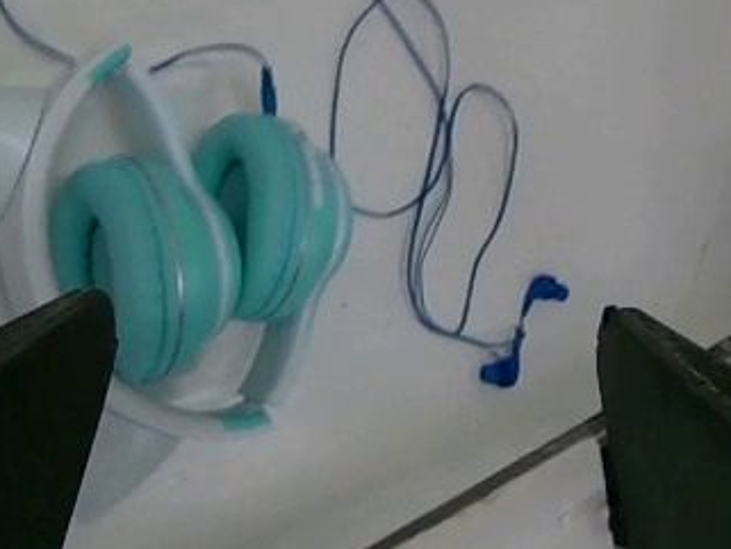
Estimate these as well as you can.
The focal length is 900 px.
(1) Would the teal ear cushion near column 130, row 235 need to be nudged right or left to be horizontally centred in the image?
Solution: Right
(2) Judging by the picture, is the headphones near column 212, row 235 right of the gripper or left of it?
Solution: Left
(3) Assess: does a 170 millimetres forward motion of the gripper take the fingertips past the headphones near column 212, row 235?
Solution: Yes
